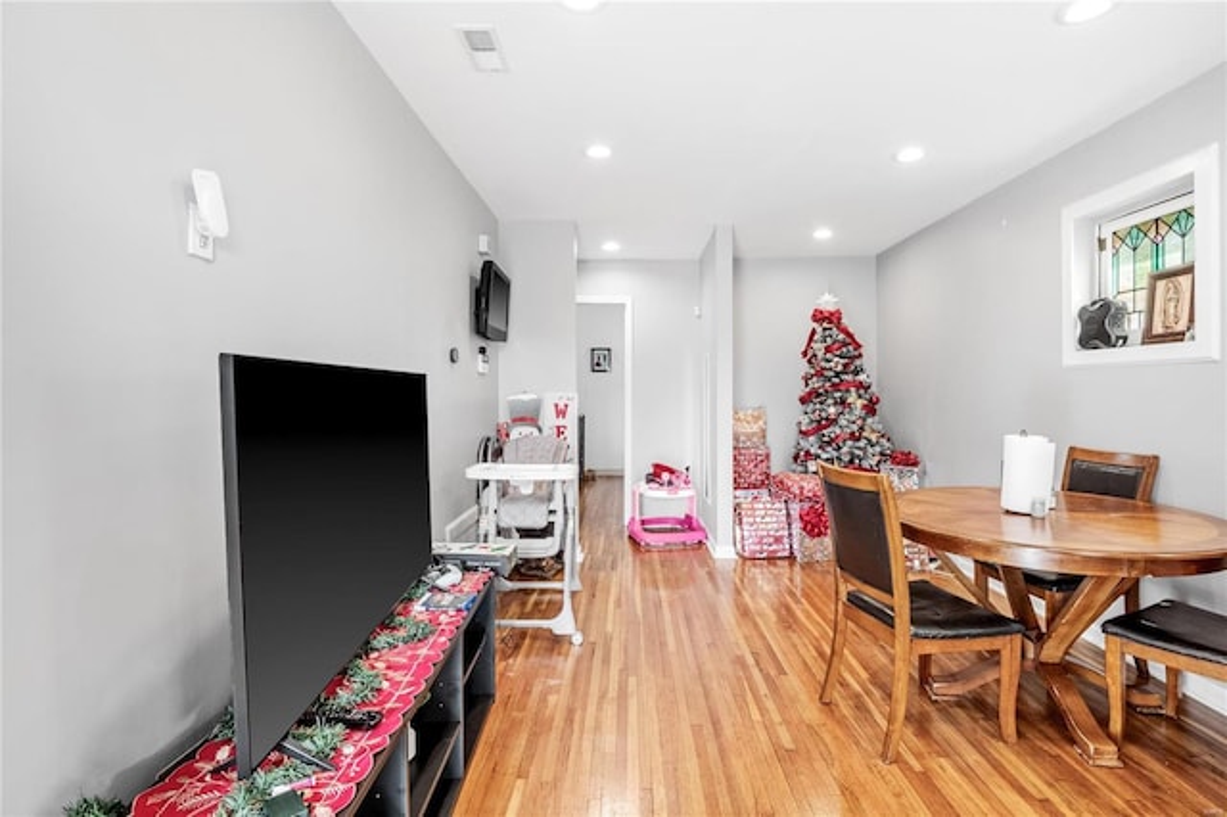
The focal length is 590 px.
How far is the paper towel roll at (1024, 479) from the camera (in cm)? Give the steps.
Edge pixels: (1028, 434), (1028, 515)
Actual span ≈ 32.2 cm
Span in the image = 515 - 434 = 81 px
Depth = focal length * actual span / span in the image = 590 * 32.2 / 81 = 234.5 cm
